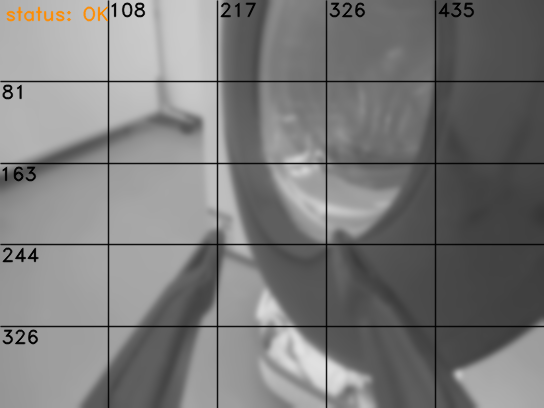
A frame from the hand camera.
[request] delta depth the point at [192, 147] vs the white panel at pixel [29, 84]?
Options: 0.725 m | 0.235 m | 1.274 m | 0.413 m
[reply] 0.413 m
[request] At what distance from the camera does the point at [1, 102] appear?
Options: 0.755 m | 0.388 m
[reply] 0.755 m
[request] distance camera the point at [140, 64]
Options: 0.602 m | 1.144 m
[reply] 1.144 m
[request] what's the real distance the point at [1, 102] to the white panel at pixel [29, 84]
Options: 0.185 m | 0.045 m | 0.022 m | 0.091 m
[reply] 0.091 m
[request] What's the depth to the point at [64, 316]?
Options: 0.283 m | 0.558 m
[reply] 0.558 m
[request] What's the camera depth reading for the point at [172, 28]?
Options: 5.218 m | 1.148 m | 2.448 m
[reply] 1.148 m
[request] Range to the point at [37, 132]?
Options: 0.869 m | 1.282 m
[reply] 0.869 m
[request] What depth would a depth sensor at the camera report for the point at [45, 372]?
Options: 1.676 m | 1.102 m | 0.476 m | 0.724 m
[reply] 0.476 m
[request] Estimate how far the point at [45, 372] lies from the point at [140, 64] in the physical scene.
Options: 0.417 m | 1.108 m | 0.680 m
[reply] 1.108 m
